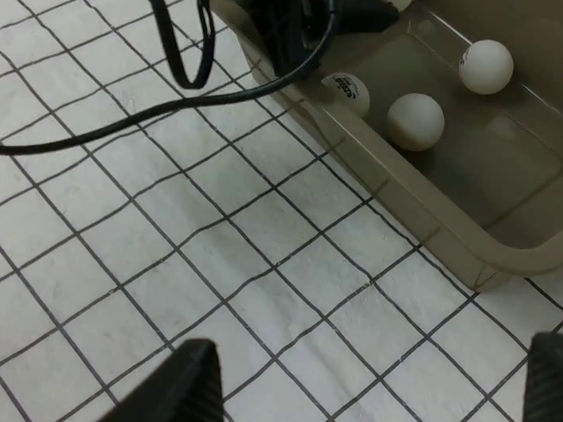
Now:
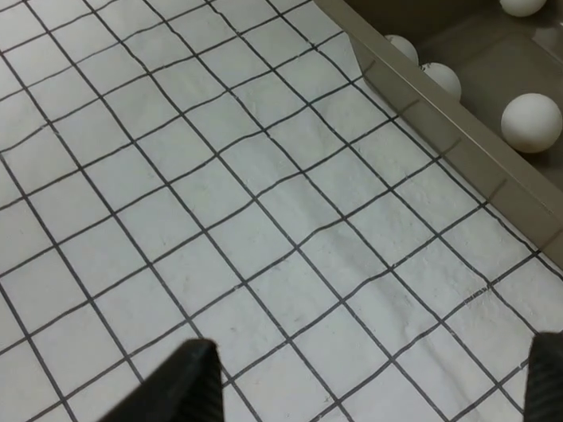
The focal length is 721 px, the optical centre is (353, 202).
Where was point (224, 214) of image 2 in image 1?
[98, 216]
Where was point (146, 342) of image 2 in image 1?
[13, 352]
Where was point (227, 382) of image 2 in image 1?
[101, 390]
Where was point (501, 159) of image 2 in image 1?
[378, 156]
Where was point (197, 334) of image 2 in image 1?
[69, 342]
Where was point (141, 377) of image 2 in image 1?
[7, 390]
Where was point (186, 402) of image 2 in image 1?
on the gripper
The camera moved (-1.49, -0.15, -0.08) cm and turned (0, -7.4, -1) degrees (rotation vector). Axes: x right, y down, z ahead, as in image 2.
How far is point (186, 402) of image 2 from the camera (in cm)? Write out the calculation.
In image 1: it moves with the camera, so can't triangulate
Depth: about 9.6 cm
